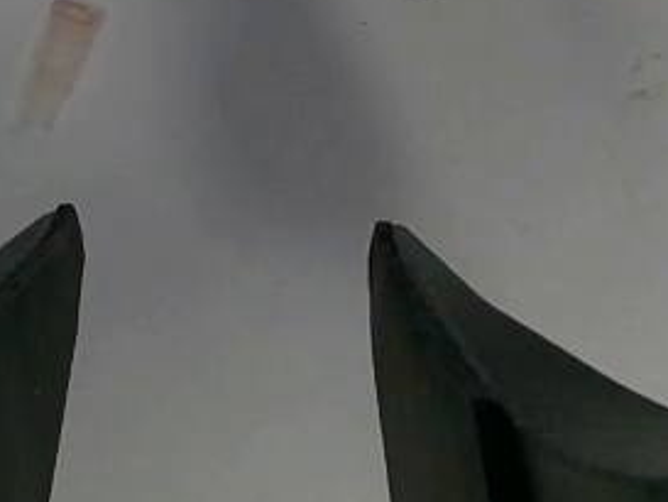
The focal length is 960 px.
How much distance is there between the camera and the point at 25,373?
0.114 meters

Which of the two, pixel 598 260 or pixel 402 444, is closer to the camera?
pixel 402 444

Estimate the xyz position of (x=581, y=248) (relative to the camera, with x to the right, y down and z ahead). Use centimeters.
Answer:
(6.5, -0.1, 26.1)

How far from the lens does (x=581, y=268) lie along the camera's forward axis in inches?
10.45

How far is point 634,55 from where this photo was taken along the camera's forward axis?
0.229m

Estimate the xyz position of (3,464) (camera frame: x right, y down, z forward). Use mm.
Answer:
(-36, 23, 107)

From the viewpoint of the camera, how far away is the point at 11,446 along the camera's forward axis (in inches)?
4.32

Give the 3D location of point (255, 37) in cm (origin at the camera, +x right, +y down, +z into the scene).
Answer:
(-1.8, -4.8, 21.1)

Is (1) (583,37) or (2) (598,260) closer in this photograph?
(1) (583,37)

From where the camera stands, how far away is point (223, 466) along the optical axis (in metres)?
0.289

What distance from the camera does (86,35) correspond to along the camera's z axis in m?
0.204

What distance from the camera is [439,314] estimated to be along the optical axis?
10.5cm

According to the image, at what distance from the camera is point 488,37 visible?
0.721ft

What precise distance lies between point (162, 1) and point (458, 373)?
138 millimetres

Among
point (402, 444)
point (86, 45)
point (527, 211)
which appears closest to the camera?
point (402, 444)

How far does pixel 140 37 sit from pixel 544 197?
11.0 cm

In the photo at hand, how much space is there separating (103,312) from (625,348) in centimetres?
14.8

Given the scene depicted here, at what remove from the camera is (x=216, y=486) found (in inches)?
11.54

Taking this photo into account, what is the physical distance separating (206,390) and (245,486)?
4.0 cm

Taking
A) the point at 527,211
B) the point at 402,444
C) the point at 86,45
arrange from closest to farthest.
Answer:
1. the point at 402,444
2. the point at 86,45
3. the point at 527,211

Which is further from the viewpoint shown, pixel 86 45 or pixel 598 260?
pixel 598 260

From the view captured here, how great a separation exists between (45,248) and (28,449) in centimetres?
2.5
